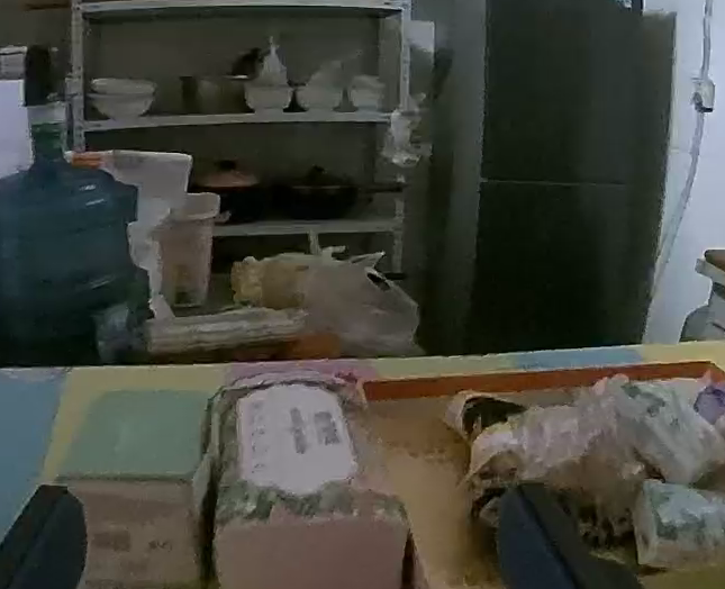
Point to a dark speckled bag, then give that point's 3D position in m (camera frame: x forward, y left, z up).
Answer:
(538, 460), at (0.347, -0.093, -0.086)

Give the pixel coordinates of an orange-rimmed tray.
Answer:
[415, 389]

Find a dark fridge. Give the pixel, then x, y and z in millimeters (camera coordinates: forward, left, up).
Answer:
[550,156], at (2032, -578, 419)

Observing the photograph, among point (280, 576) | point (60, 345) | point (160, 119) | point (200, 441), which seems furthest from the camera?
point (160, 119)

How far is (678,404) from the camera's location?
38.0cm

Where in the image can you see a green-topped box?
(139, 460)

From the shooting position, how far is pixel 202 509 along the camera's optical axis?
307 mm

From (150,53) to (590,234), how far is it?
5.071 feet

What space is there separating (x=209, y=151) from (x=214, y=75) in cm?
25.6

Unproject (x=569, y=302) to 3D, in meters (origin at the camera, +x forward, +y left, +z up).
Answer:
(2.213, -0.685, -0.026)

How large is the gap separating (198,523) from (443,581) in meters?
0.12

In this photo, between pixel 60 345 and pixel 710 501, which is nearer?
pixel 710 501

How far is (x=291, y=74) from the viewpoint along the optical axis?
7.177 ft

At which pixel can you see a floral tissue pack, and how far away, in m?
(302, 482), 0.303 m

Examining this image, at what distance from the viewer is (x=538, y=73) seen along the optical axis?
193.8 centimetres

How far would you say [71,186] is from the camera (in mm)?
1001

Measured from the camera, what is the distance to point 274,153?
7.418 feet

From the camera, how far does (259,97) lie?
6.527 ft

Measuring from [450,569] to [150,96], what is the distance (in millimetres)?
1904

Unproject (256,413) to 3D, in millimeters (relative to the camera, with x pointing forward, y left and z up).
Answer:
(366, 57, -64)

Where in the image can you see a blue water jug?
(55, 257)

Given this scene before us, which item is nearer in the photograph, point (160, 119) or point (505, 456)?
point (505, 456)

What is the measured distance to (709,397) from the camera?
41.8 centimetres
